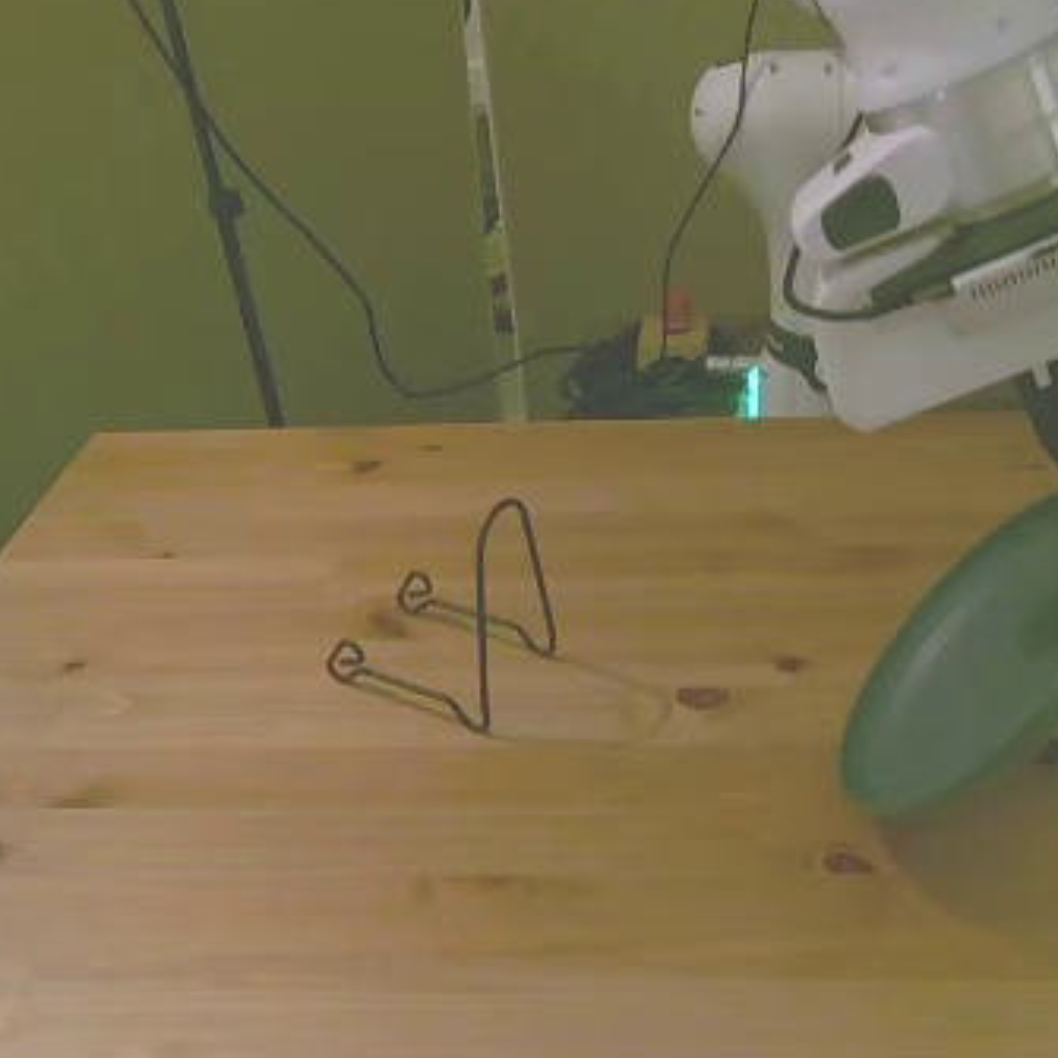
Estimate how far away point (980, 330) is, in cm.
51.1
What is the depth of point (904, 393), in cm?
52.6
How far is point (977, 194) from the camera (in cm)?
46.6
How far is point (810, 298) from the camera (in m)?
0.508
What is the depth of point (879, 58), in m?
0.461
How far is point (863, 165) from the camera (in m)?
0.492
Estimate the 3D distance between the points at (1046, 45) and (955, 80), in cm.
4.0
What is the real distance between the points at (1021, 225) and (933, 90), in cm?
6.6
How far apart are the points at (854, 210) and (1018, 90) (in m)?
0.073
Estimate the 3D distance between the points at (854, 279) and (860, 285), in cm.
0.4
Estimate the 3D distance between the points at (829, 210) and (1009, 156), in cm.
7.1
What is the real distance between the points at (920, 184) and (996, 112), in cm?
3.7
